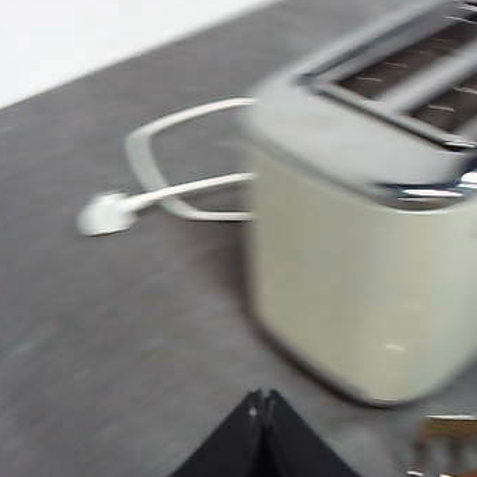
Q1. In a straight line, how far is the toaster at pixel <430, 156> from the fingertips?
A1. 0.212 m

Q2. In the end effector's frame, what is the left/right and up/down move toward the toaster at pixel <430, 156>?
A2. right: 0.078 m and up: 0.022 m

